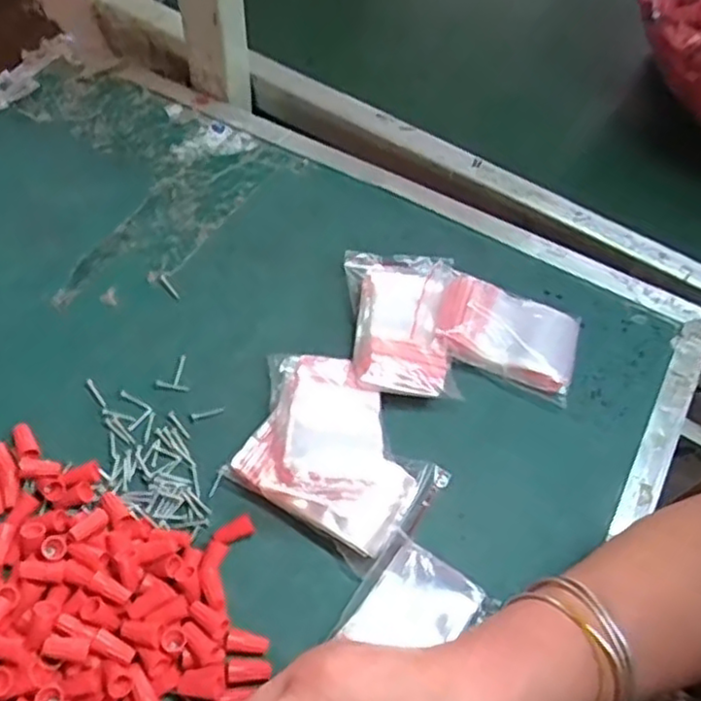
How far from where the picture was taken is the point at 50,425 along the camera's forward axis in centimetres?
42.1

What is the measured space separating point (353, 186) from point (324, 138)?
67 mm

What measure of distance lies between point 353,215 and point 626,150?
276mm

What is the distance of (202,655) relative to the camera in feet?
1.152

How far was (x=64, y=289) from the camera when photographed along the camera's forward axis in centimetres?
47.3

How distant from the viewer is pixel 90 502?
39.2 cm

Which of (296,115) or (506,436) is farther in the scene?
(296,115)

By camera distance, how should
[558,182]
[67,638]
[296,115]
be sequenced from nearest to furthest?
[67,638]
[296,115]
[558,182]

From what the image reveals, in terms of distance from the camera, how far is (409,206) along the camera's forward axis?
20.82 inches

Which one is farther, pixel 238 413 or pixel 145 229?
pixel 145 229

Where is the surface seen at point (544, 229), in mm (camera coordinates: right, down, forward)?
(145, -91, 511)

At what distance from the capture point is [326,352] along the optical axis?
453mm

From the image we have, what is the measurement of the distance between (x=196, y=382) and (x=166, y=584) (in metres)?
0.129

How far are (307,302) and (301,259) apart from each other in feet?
0.131

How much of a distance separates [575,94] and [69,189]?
1.464 feet

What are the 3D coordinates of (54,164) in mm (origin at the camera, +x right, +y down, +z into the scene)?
(-231, -145, 533)

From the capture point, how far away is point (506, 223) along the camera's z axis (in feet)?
1.676

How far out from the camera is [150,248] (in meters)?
0.496

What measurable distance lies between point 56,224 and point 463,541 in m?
0.363

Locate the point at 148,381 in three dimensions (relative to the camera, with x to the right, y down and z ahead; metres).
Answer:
(-0.130, 0.020, 0.438)

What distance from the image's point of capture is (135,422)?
16.66 inches

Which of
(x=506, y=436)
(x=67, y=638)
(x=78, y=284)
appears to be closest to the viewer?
(x=67, y=638)
